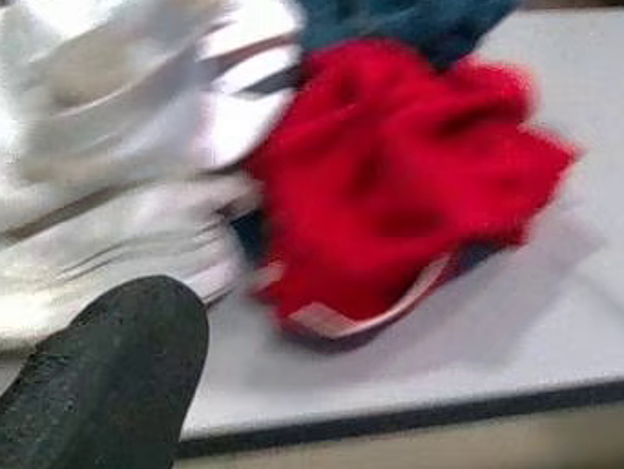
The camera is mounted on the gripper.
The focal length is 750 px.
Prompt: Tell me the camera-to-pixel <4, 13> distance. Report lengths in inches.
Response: Its depth is about 17.4 inches.

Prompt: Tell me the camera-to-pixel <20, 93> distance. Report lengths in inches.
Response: Its depth is about 13.7 inches.

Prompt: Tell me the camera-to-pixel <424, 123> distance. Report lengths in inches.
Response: Its depth is about 13.7 inches.

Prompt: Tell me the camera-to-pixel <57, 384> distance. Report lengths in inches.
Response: Its depth is about 2.8 inches.

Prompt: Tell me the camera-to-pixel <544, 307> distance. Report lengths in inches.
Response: Its depth is about 13.3 inches.

